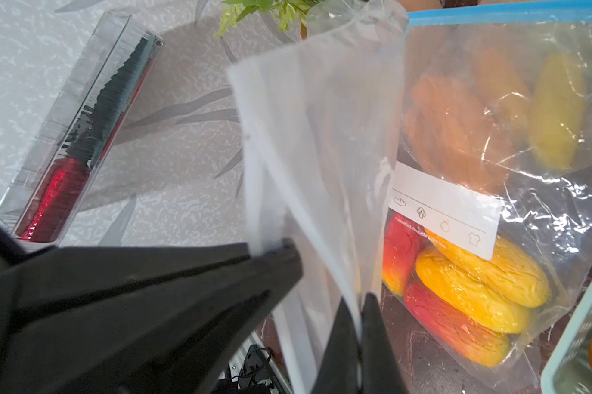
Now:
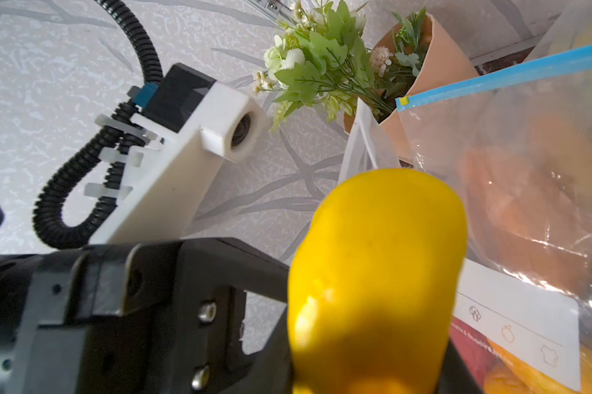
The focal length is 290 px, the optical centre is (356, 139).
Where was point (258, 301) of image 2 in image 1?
[203, 207]
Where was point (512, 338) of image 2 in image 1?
[448, 228]
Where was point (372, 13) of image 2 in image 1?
out of view
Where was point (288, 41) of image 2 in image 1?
out of view
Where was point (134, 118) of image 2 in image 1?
moved
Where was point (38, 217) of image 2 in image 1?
moved
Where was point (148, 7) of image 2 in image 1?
out of view
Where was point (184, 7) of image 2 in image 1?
out of view
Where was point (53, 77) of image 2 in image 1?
out of view
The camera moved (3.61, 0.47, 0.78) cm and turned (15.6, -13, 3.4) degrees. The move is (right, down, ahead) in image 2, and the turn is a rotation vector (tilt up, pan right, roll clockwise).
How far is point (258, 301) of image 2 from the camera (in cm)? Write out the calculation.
Match in image 1: (203, 207)
Lens distortion: small, but non-square pixels can throw off triangulation
Depth ≈ 65.3 cm
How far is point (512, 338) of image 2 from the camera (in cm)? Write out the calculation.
Match in image 1: (448, 228)
Lens distortion: small, but non-square pixels can throw off triangulation
Depth ≈ 20.3 cm
